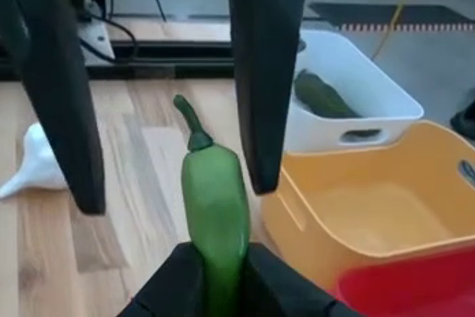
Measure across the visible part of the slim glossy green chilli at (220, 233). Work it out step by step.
Physical span ≈ 1.3 cm
Edge pixels: (190, 237), (248, 231)
Apparent span = √((248 - 190)² + (237 - 231)²) = 58 px
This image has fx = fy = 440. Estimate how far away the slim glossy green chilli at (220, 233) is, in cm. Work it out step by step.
Depth = focal length · physical span / apparent span = 440 · 1.3 / 58 = 9.9 cm
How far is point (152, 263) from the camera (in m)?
0.358
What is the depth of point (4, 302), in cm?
31.4
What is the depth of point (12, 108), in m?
0.491
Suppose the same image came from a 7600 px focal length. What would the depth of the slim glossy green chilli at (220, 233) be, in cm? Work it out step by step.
Depth = focal length · physical span / apparent span = 7600 · 1.3 / 58 = 170.3 cm
